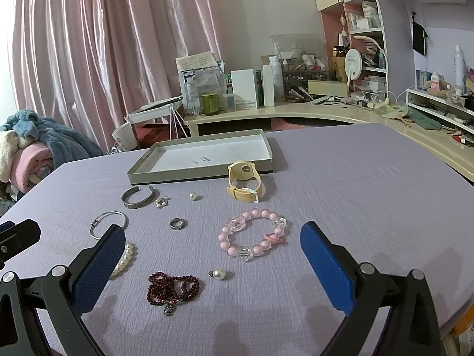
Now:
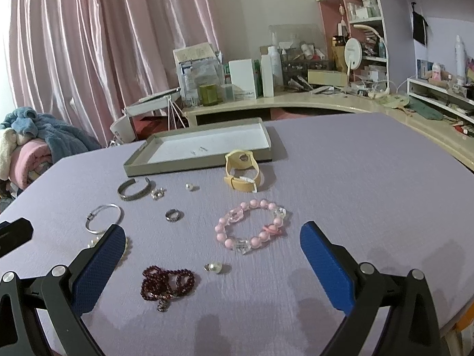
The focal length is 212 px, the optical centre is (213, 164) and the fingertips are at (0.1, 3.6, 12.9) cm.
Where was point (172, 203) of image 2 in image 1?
[176, 211]
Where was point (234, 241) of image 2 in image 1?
[237, 249]
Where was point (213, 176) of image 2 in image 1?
[216, 186]
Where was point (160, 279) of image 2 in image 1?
[166, 285]
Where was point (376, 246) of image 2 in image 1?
[377, 247]
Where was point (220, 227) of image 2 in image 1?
[223, 235]
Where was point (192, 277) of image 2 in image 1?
[197, 283]
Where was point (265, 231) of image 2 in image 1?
[267, 240]
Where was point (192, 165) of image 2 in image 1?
[195, 175]
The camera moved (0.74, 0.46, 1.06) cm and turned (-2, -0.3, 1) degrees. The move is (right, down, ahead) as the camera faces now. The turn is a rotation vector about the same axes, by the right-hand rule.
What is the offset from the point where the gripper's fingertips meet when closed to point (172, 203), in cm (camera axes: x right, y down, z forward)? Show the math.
Match in image 1: (176, 211)
Lens distortion: small
Corrected for the turn = (176, 211) rotated by (2, 0.3, -1) degrees = (178, 204)
Parallax in x = 178 - 172 = 6 px, too small to triangulate
Depth: about 31.6 cm
Right of the camera: about -6.3 cm
Down from the camera: about 5.8 cm
From the fingertips = (right, down, depth) - fingertips = (-6.3, 5.8, 31.6) - (0.1, 3.6, 12.9) = (-6.4, 2.2, 18.7) cm
Would the fingertips close on that exact spot? no
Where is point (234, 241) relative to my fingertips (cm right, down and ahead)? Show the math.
Match in image 1: (237, 249)
Lens distortion: small
Corrected for the turn = (237, 249) rotated by (2, 0.3, -1) degrees = (239, 240)
Parallax in x = 239 - 234 = 5 px, too small to triangulate
Depth: about 22.0 cm
Right of the camera: about 2.3 cm
Down from the camera: about 8.4 cm
From the fingertips = (right, down, depth) - fingertips = (2.3, 8.4, 22.0) - (0.1, 3.6, 12.9) = (2.2, 4.8, 9.1) cm
Would the fingertips close on that exact spot? no
